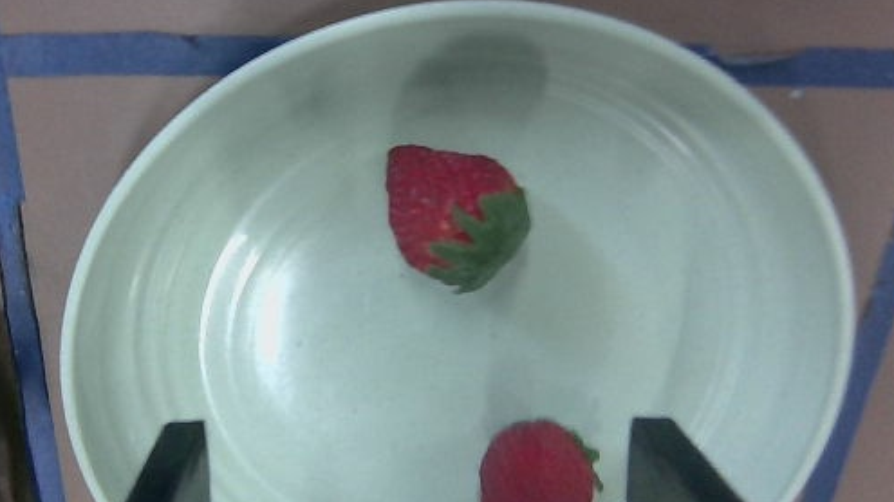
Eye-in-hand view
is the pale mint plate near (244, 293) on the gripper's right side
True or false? False
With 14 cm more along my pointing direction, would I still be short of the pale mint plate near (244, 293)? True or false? False
